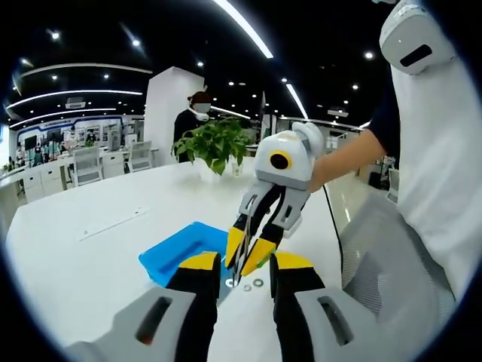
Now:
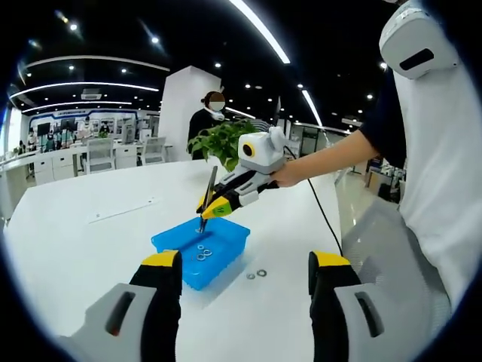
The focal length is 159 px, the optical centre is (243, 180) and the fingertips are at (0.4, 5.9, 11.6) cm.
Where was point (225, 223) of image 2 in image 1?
[214, 232]
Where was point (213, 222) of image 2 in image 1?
[202, 231]
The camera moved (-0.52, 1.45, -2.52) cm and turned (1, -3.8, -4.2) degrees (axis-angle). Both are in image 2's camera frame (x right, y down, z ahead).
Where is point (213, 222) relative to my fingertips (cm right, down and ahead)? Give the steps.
Match in image 1: (202, 231)
Lens distortion: small
Without the rotation = (202, 231) rotated by (-1, 3.8, 4.2) degrees = (209, 231)
Shift in y = 231 − 222 = 9 px, too small to triangulate
Estimated depth ≈ 36.6 cm
Right of the camera ≈ -7.2 cm
Down from the camera ≈ 10.0 cm
Offset = (right, down, depth) − fingertips = (-7.2, 10.0, 36.6) − (0.4, 5.9, 11.6) = (-7.6, 4.1, 25.0) cm
Between the fingers? no
